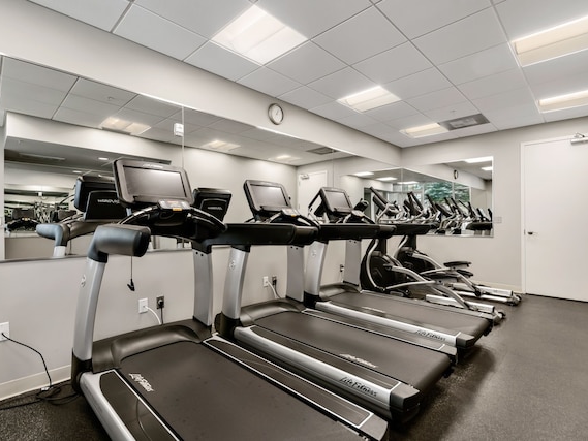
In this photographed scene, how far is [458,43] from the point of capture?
2935mm

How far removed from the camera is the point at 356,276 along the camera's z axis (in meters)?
4.07

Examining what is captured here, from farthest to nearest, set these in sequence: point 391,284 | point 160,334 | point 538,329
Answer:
1. point 391,284
2. point 538,329
3. point 160,334

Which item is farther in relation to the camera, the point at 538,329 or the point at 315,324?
the point at 538,329

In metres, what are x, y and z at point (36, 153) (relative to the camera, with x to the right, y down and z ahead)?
(-1.97, -0.51, 2.40)

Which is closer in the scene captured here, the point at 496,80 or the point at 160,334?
the point at 160,334

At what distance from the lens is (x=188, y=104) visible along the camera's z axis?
3.27 meters

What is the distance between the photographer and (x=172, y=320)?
2852mm

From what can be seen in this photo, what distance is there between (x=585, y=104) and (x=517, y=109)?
0.81m

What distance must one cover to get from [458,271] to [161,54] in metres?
4.66

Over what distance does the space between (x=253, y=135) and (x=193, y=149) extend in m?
0.91

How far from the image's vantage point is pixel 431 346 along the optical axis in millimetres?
2307

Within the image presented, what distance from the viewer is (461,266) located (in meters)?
5.10

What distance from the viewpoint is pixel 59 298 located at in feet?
7.40

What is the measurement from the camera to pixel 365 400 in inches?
68.6

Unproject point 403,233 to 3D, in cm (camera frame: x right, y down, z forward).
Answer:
(150, 18, 432)

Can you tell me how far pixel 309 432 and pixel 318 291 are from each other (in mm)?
2080

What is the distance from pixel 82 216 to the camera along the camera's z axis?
236 centimetres

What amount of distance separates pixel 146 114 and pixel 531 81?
4.28m

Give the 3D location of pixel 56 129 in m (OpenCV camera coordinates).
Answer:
(-1.90, -0.73, 2.50)

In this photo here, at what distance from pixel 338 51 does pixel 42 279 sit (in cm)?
313

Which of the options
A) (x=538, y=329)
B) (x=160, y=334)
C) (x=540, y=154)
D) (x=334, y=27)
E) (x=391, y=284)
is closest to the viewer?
(x=160, y=334)

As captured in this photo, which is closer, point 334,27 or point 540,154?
point 334,27
